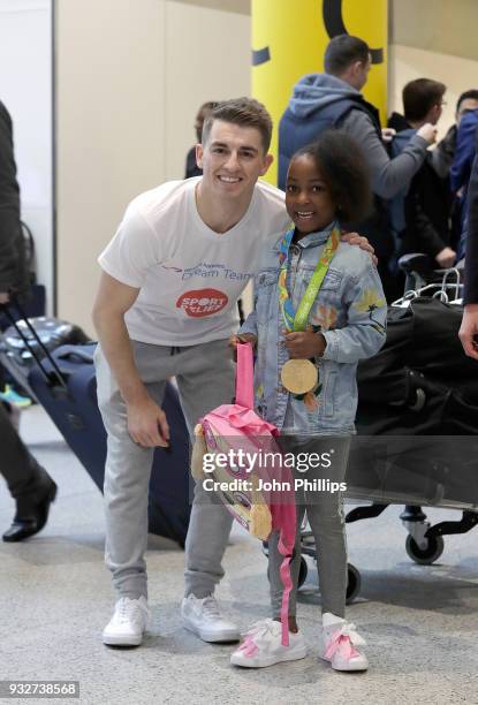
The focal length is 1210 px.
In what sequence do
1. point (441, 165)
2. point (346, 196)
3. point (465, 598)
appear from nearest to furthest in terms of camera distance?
point (346, 196)
point (465, 598)
point (441, 165)

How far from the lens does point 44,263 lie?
8.33m

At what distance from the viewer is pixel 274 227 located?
287 centimetres

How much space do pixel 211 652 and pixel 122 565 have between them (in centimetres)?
31

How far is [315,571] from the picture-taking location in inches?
143

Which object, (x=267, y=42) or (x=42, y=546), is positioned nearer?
(x=42, y=546)

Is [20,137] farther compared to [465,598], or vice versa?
[20,137]

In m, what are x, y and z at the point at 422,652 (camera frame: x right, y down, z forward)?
(0.44, 0.72, 2.89)

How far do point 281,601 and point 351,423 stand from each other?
17.7 inches

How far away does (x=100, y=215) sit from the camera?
335 inches

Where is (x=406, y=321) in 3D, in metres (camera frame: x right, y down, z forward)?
(0.44, -0.08, 3.17)

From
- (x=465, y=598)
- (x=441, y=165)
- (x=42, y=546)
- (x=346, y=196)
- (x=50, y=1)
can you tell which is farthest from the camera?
(x=50, y=1)

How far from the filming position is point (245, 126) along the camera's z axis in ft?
9.02

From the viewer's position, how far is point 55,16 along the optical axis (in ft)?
26.5

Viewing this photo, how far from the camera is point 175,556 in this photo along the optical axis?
384 centimetres

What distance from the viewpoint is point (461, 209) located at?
4941 mm

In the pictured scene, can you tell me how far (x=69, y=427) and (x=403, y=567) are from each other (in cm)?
118

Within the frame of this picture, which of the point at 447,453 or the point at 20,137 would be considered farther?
the point at 20,137

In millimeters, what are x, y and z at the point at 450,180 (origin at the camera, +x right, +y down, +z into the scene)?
(846, -687, 4832)

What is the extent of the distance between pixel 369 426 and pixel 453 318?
0.37 m

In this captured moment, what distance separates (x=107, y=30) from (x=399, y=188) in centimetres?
447

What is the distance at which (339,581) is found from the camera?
109 inches

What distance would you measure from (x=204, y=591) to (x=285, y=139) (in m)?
1.90
